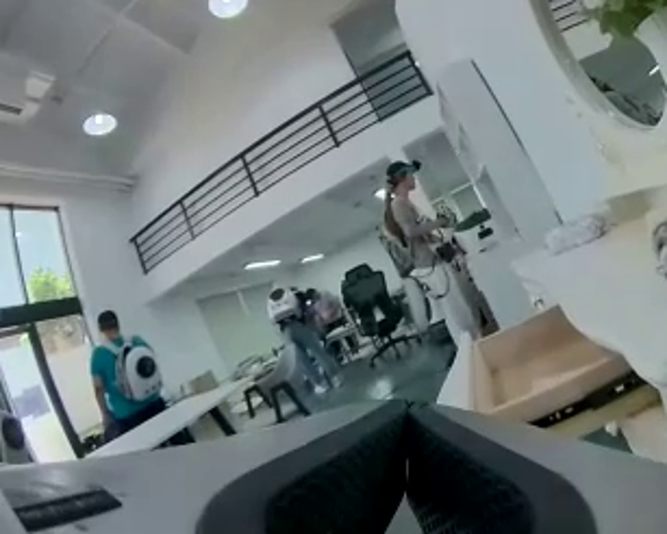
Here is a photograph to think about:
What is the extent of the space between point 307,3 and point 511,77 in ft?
14.737

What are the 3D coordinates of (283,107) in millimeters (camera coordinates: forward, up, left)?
(4587, 2333, 810)

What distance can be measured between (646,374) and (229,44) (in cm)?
622.9

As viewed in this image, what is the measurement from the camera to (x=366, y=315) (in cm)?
364.5

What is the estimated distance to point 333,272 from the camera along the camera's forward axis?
6351 mm

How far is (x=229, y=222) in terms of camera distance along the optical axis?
5225mm

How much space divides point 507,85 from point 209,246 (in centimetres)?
506.8

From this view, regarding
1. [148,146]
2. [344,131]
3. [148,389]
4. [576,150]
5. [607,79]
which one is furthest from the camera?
[148,146]

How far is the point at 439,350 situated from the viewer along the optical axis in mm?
3129

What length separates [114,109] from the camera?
529.2 cm

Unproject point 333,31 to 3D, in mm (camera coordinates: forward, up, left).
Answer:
(4169, 3444, 141)

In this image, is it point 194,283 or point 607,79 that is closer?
point 607,79

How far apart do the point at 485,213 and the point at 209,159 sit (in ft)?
14.312

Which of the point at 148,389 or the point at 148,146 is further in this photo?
the point at 148,146

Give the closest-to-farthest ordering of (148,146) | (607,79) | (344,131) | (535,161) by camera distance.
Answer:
(607,79) < (535,161) < (344,131) < (148,146)

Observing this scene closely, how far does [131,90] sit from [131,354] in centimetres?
497.9

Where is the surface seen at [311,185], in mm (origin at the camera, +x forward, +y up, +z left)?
(4588, 1142, 327)

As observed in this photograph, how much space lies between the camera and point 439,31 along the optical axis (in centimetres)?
192.6

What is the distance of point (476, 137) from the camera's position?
1.668m

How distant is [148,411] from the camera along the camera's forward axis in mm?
2683

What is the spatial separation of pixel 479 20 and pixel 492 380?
5.053 feet

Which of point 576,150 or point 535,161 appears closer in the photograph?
point 576,150

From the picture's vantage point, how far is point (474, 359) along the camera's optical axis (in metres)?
0.586
